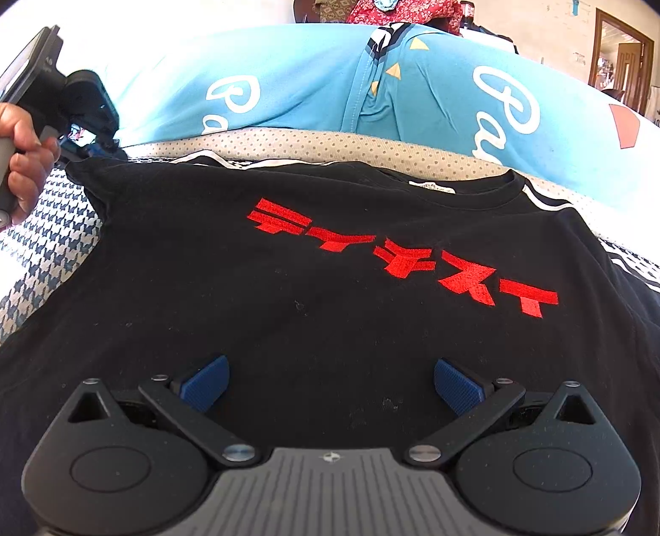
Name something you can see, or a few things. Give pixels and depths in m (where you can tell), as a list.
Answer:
- houndstooth blanket (40, 262)
- black T-shirt (312, 313): 0.166 m

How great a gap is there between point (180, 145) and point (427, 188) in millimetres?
305

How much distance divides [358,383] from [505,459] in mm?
97

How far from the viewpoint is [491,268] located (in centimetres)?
18.9

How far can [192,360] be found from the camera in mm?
143

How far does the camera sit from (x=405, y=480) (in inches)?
1.73

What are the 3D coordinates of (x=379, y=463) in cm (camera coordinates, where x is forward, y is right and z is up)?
(4.9, 0.9, -3.5)

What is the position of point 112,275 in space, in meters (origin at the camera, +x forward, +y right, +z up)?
(0.182, -0.151, -0.003)

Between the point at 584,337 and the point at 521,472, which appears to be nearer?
the point at 521,472

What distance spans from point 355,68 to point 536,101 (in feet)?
0.668

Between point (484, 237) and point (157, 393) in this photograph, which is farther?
point (484, 237)

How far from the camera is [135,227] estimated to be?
201mm

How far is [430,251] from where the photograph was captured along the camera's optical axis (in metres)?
0.199

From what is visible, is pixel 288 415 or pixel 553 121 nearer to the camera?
pixel 288 415

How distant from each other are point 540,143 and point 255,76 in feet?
1.091

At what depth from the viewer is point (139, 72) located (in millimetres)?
356

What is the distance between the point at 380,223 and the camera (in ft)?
0.719

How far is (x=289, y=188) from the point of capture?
0.228 m
